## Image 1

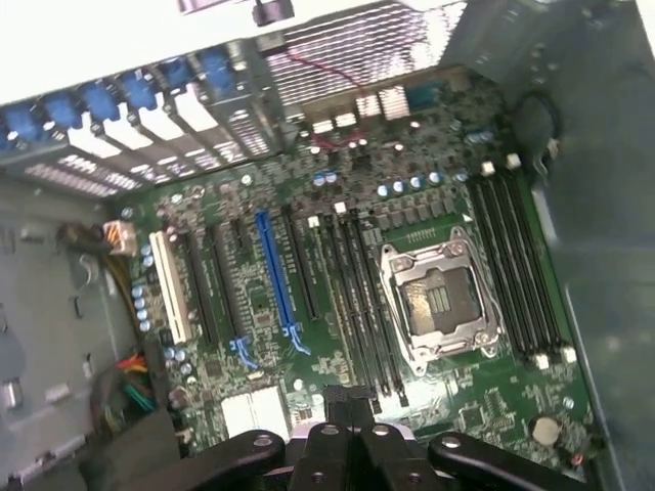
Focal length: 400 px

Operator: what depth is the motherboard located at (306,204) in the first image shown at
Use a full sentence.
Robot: In camera coordinates, the motherboard located at (306,204) in the first image shown has a depth of 31.9cm.
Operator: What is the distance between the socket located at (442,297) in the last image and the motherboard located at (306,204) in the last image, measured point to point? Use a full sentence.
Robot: From the socket located at (442,297) in the last image to the motherboard located at (306,204) in the last image it is 12.8cm.
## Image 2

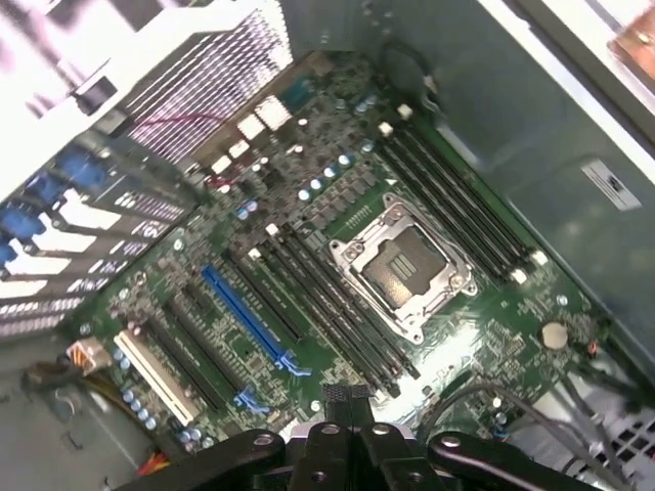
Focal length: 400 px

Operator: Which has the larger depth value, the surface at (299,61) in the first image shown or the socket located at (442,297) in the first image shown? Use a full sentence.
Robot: Between the surface at (299,61) in the first image shown and the socket located at (442,297) in the first image shown, the one lying at greater depth is the socket located at (442,297) in the first image shown.
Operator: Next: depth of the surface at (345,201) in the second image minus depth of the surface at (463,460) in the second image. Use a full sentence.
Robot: The surface at (345,201) in the second image is farther from the camera than the surface at (463,460) in the second image by 22.9cm.
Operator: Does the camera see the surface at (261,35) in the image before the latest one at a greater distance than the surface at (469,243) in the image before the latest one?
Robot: No
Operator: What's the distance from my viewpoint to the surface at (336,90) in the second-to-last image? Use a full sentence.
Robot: Measured from the camera, the surface at (336,90) in the second-to-last image is 28.3cm away.
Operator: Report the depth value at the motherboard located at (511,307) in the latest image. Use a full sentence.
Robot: The motherboard located at (511,307) in the latest image lies at roughly 30.8cm from the camera.
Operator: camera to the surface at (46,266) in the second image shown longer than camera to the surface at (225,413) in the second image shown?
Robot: No
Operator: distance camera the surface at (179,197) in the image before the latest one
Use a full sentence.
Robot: Along the camera's viewing axis, the surface at (179,197) in the image before the latest one is 32.3cm out.
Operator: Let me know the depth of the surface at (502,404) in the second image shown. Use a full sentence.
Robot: The depth of the surface at (502,404) in the second image shown is 30.1cm.
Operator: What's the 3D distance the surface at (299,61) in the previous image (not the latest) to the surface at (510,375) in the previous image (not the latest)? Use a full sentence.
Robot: The surface at (510,375) in the previous image (not the latest) lies at a distance from the surface at (299,61) in the previous image (not the latest) of about 26.7cm.
